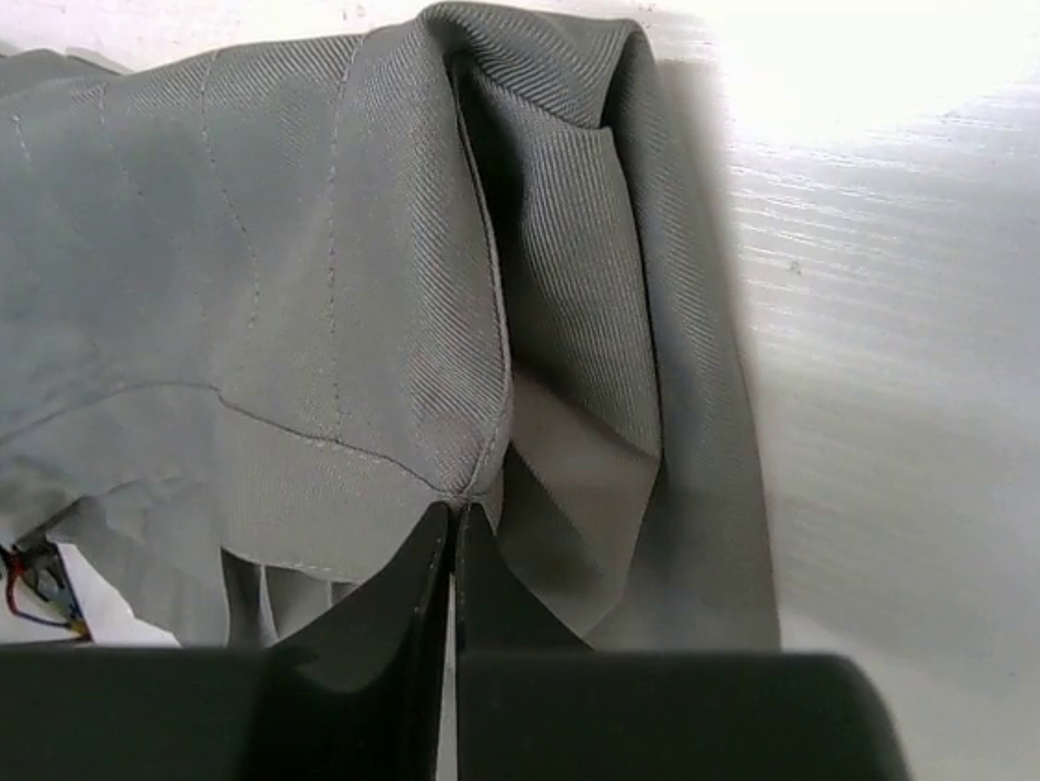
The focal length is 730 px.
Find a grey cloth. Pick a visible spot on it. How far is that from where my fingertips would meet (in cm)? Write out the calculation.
Where the fingertips would meet: at (456, 517), depth ~ 14.9 cm
Grey cloth: at (261, 300), depth ~ 20.8 cm
Ahead = object depth - fingertip depth = 20.8 - 14.9 = 5.9 cm
Right of the fingertips ~ -5.9 cm
Down from the fingertips ~ -5.6 cm
Total distance = sqrt(ahead**2 + right**2 + down**2) = sqrt(5.9**2 + (-5.9)**2 + (-5.6)**2) = 10.0 cm
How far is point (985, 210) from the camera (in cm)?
12.1
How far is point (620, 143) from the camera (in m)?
0.142
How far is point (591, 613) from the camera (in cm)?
17.9
